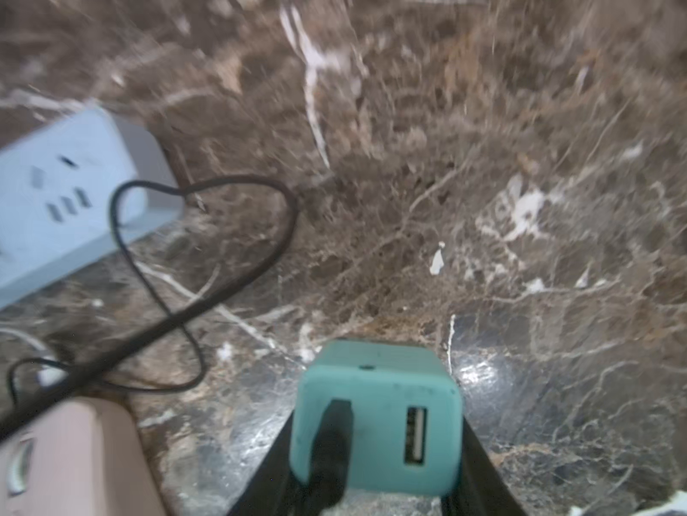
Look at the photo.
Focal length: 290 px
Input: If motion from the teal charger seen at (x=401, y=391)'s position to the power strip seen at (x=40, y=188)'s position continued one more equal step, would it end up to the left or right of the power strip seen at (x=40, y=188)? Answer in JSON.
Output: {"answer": "left"}
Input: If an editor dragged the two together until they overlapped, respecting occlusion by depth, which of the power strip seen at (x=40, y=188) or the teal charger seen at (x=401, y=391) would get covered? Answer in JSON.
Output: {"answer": "the power strip"}
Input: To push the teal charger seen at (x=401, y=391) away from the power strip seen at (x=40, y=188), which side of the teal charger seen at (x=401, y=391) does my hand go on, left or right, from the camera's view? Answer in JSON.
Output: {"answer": "left"}
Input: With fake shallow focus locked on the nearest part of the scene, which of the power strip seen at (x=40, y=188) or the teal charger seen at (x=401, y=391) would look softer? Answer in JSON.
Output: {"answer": "the power strip"}
